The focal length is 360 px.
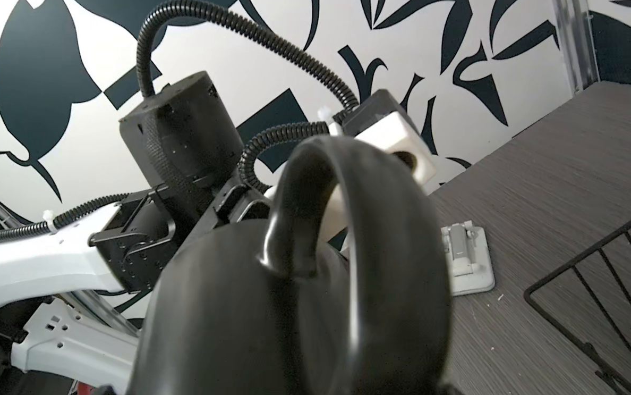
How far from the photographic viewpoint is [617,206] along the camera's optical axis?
1.623 ft

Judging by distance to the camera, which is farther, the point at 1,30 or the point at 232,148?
the point at 1,30

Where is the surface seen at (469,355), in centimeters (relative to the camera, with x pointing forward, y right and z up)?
(44.6, 17.9, -17.7)

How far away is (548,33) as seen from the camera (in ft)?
2.299

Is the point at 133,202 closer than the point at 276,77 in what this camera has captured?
Yes

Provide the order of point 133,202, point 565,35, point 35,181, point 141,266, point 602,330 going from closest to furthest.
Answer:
point 141,266, point 133,202, point 602,330, point 35,181, point 565,35

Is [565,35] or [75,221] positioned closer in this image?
[75,221]

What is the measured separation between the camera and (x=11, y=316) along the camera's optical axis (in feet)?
1.162

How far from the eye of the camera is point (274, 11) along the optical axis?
571mm

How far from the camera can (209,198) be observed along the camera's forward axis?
0.237m

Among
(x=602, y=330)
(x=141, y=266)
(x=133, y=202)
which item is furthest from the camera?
(x=602, y=330)

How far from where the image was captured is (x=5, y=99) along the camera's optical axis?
51.4 cm

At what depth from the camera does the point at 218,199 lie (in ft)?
0.622

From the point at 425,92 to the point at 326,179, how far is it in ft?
2.170

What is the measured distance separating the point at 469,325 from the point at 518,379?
0.079 meters

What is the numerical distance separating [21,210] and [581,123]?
96.3cm

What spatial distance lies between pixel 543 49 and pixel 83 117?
0.828m

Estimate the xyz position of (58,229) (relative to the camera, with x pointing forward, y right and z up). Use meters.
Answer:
(0.306, -0.239, -0.028)

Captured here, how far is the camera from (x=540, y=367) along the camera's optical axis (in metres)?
0.403

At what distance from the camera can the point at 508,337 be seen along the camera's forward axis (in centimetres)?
44.1

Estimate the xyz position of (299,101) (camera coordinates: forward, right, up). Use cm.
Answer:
(63.8, -3.4, 16.0)

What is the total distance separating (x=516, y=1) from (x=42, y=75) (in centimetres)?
79.8

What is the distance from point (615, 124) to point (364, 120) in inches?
23.33
